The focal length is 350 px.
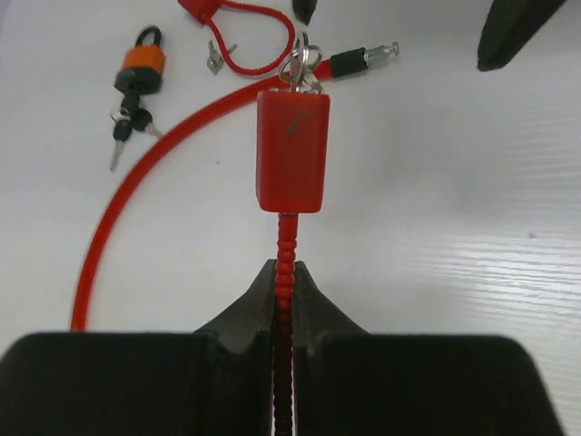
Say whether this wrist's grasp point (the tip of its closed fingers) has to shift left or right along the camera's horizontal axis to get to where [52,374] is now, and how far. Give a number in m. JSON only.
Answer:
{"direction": "left", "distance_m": 0.018}

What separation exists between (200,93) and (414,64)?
18.7 cm

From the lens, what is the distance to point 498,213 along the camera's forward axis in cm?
21.2

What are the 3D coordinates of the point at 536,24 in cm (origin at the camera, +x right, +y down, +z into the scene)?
(5.5, -4.5, 7.9)

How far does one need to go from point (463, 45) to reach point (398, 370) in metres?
0.27

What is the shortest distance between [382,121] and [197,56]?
196mm

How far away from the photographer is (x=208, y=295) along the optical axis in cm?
27.9

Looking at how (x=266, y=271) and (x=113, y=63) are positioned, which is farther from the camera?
(x=113, y=63)

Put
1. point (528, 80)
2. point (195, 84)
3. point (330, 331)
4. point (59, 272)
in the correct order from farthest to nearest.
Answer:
point (59, 272)
point (195, 84)
point (528, 80)
point (330, 331)

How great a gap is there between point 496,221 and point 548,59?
0.11m

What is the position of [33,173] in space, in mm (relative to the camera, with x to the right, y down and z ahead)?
(-297, -56, 400)

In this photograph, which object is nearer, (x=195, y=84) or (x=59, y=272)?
(x=195, y=84)

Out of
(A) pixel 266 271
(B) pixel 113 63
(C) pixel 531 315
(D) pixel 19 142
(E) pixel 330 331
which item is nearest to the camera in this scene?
(E) pixel 330 331

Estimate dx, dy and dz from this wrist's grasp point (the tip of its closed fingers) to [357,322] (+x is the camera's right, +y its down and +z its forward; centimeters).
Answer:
(4.6, 4.6, 8.2)

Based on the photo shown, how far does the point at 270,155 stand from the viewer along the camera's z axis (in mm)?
89

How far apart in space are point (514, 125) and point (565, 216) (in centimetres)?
6.2

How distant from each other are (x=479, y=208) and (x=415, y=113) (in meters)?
0.08

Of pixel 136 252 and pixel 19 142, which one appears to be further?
pixel 19 142

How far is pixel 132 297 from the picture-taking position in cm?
30.8

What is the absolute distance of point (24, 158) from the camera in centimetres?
41.2

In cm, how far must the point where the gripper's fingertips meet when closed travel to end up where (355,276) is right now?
10.1

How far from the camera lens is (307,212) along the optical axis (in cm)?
9.5

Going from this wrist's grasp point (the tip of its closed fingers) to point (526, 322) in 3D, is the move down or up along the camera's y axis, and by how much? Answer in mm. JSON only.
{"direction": "down", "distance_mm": 38}

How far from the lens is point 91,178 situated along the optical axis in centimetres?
36.0

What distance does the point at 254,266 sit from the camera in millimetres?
268

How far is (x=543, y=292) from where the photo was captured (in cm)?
19.6

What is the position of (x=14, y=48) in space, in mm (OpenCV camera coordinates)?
(-371, -233, 468)
